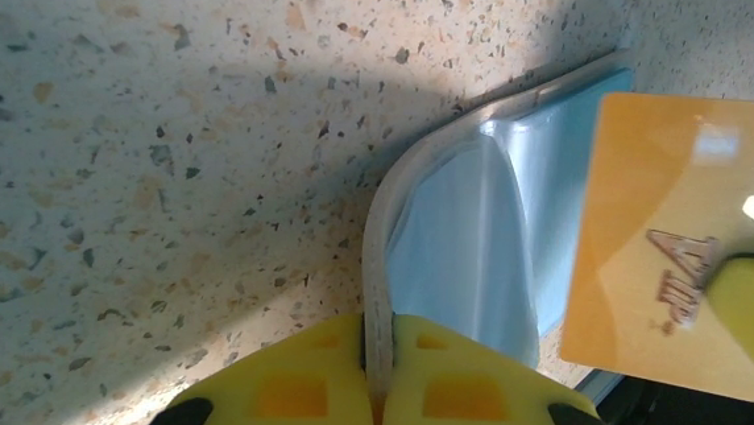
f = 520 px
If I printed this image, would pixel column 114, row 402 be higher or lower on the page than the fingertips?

Lower.

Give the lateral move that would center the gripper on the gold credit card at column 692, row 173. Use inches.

3.0 inches right.

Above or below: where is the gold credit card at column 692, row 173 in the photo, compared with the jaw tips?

Above.

